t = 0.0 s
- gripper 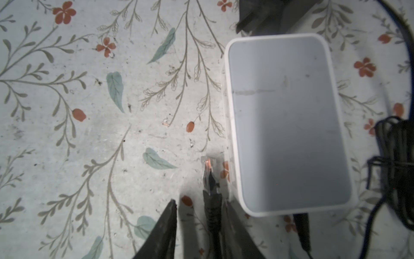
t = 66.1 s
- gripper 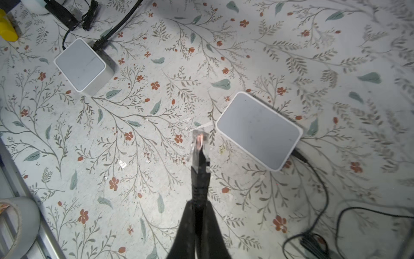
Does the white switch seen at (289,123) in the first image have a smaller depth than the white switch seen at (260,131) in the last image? yes
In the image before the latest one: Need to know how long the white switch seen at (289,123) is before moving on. about 103 millimeters
